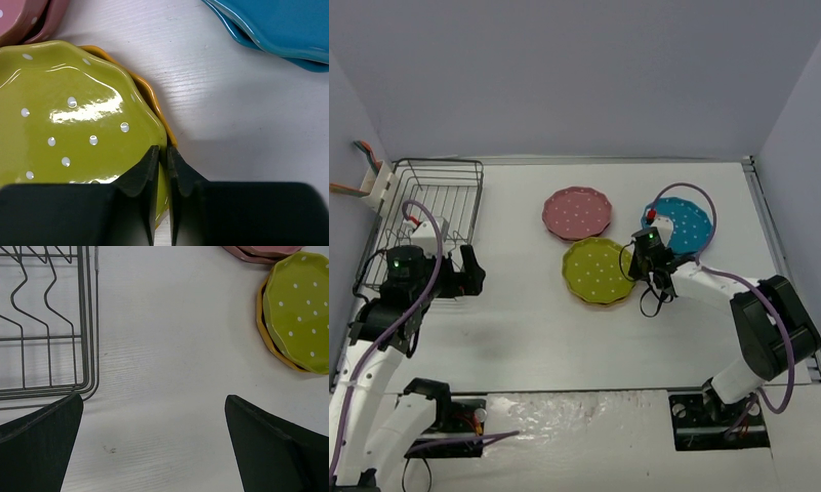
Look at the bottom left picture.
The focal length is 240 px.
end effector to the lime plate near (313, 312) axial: 23 cm
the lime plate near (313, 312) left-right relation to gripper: right
